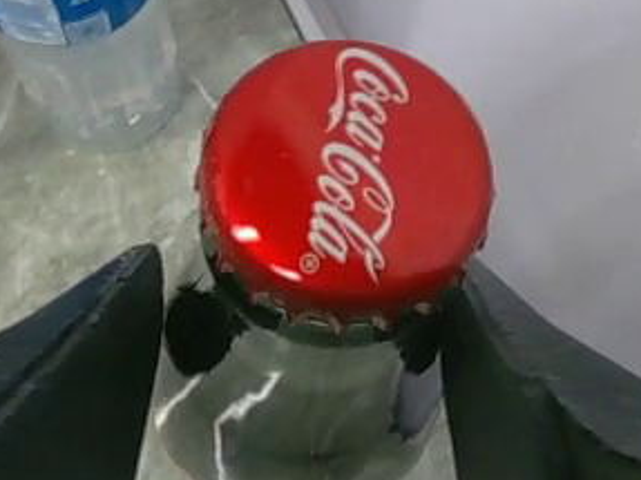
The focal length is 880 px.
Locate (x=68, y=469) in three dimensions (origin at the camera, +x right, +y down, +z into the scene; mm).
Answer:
(-27, 25, 97)

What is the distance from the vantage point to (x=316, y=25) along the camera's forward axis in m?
0.41

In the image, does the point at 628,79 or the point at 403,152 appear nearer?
the point at 403,152

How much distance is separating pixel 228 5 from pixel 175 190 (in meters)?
0.10

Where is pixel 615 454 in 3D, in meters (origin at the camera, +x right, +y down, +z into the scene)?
(0.022, 0.016, 0.065)

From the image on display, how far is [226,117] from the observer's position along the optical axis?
10.5 cm

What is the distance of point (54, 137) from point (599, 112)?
0.23 metres

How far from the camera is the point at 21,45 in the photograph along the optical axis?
29.4cm

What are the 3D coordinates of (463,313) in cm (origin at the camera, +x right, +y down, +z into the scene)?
(1.9, 1.0, 11.7)

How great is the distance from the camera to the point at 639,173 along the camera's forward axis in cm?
25.3

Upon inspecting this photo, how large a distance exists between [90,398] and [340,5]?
1.142 feet

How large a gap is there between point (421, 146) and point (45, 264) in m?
0.28

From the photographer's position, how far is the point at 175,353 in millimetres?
146

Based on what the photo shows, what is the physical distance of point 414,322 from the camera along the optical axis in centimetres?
11.5

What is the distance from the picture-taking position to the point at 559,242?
0.32 m

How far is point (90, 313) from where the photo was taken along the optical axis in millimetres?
112

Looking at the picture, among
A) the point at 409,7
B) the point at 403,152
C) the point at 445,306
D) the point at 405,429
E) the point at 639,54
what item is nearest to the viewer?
the point at 403,152

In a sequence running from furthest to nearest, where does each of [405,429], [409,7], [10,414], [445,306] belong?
[409,7], [405,429], [445,306], [10,414]

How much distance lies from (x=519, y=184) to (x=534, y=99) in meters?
0.04

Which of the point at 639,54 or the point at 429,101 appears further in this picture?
the point at 639,54

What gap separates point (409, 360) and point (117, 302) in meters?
0.04

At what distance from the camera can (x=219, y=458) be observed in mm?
154

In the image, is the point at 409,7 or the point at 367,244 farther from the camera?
the point at 409,7
